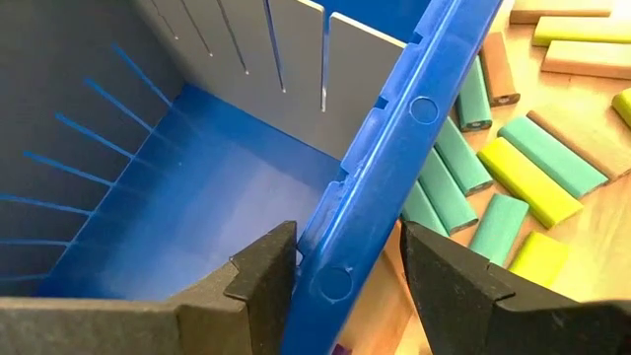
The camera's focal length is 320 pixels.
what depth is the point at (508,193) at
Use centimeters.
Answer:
About 25.5 centimeters
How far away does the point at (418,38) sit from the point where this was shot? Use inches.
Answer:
About 4.5 inches
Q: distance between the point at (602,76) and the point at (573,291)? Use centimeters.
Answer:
About 18.0 centimeters
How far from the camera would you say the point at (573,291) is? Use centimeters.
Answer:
About 21.3 centimeters
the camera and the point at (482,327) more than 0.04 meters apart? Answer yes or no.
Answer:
Yes
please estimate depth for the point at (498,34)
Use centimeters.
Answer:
About 30.5 centimeters
